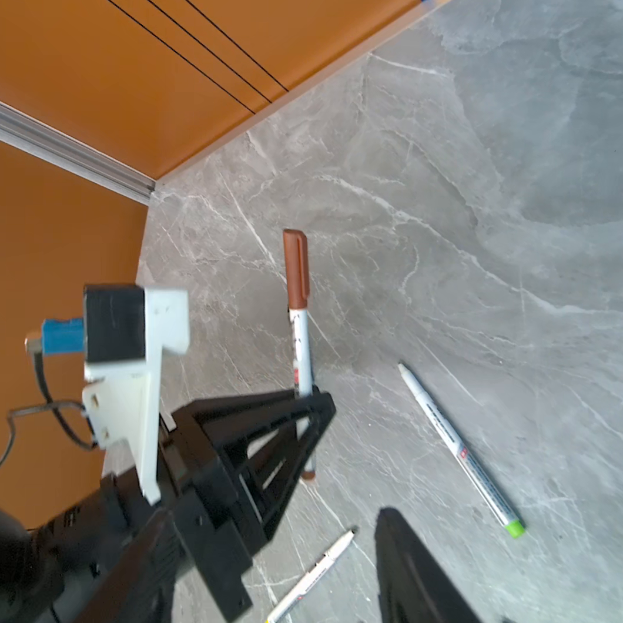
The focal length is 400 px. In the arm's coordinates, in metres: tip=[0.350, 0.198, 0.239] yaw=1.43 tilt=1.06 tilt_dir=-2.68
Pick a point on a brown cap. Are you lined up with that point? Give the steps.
Brown cap: pixel (297, 275)
Going straight down, the gripper lands at: (539, 487)
Error right in the image ~ -0.060 m
Error up in the image ~ 0.105 m
Image right, in the arm's axes = (cos(yaw), sin(yaw)) = (cos(1.43), sin(1.43)) = (0.140, 0.990)
Image up, in the arm's axes = (-sin(yaw), cos(yaw)) = (-0.990, 0.140)
Move = error right * image right + error up * image up = -0.060 * (0.140, 0.990) + 0.105 * (-0.990, 0.140) = (-0.112, -0.045) m
Target = tip + move = (0.350, 0.198) + (-0.112, -0.045) = (0.238, 0.153) m
Length of the move = sqrt((-0.112)**2 + (-0.045)**2) = 0.121 m
Lined up (within 0.02 m)? 0.121 >= 0.02, so no
